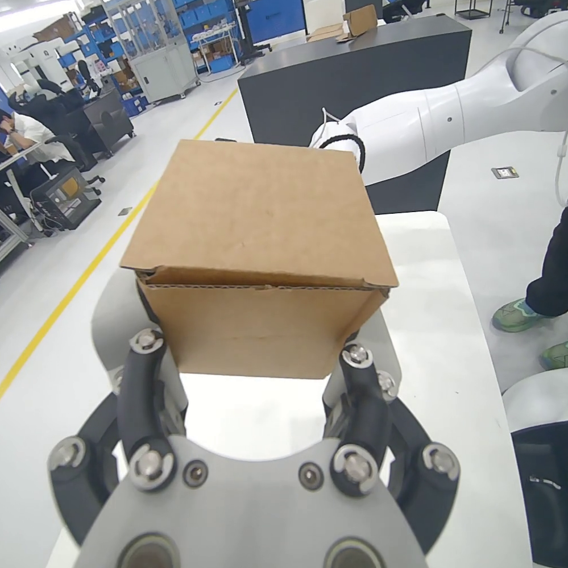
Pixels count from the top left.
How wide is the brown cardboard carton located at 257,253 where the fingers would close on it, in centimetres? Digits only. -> 8.1
